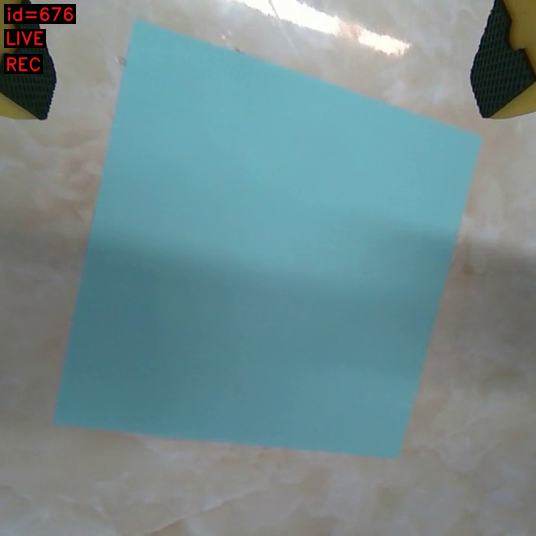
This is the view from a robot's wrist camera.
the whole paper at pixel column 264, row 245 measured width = 7.7 in.
